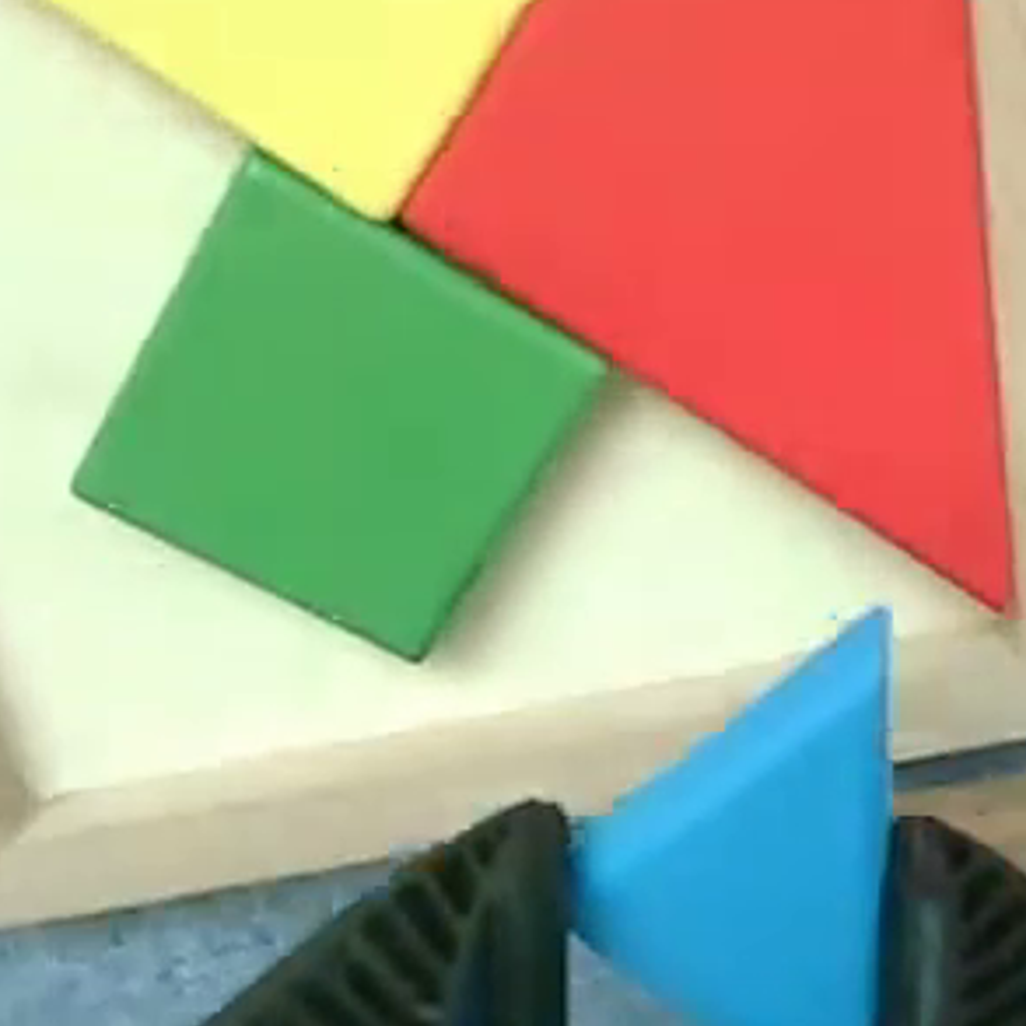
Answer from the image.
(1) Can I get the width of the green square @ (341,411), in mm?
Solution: That'd be about 34 mm.
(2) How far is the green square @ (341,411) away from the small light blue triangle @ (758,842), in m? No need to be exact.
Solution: That's roughly 0.05 m.
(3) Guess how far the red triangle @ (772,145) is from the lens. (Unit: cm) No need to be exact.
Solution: It's roughly 13 cm from the lens.
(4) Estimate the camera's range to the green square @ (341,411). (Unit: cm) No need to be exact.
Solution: Looks like 14 cm.
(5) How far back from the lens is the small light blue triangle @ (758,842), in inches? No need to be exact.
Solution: I'd estimate 5 in.
